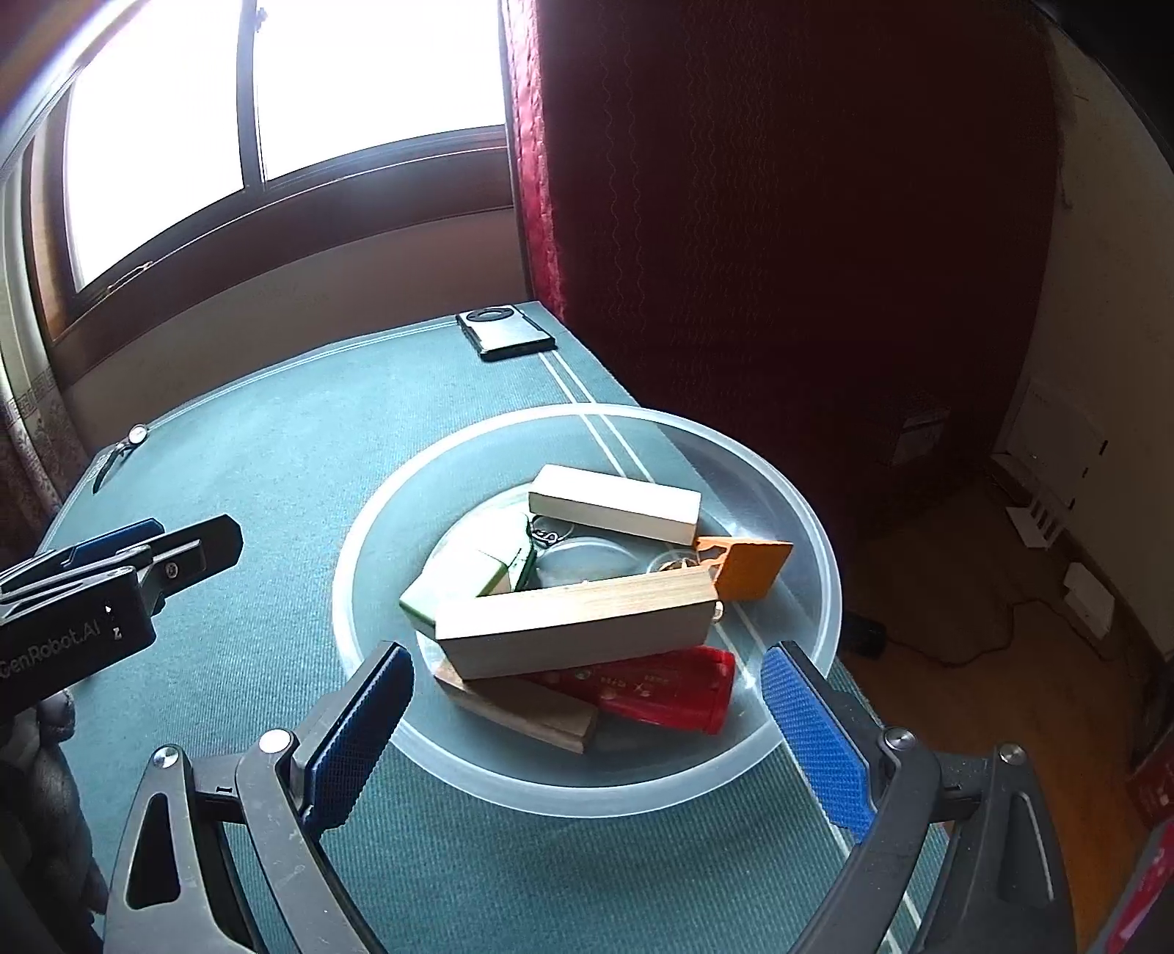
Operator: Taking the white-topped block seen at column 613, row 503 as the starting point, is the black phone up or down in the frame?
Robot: up
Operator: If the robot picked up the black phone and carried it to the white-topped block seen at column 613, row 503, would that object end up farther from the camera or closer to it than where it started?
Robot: closer
